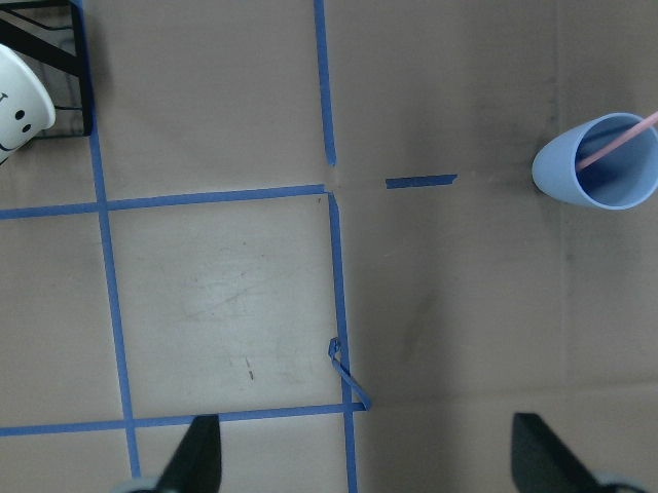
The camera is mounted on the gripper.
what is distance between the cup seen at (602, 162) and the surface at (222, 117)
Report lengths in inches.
14.8 inches.
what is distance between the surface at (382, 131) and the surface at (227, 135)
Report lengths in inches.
6.2 inches.
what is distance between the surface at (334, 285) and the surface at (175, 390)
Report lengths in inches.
8.2 inches.
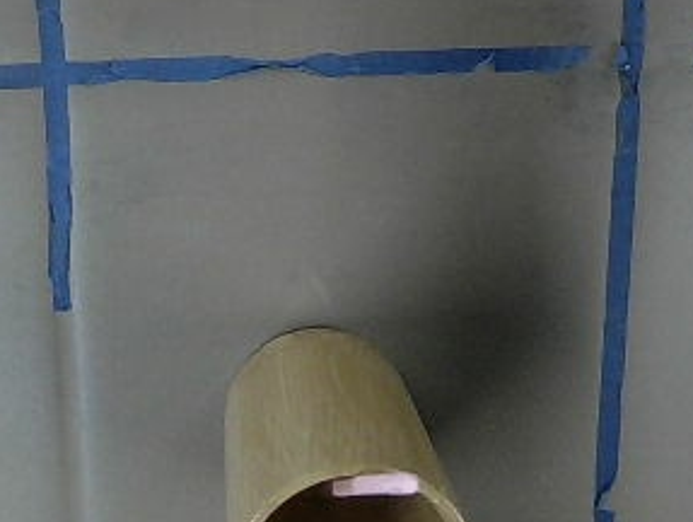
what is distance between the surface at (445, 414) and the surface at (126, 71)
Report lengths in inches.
8.0 inches.
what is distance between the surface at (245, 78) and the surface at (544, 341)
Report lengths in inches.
6.8 inches.
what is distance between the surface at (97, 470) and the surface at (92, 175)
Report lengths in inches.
5.3 inches.
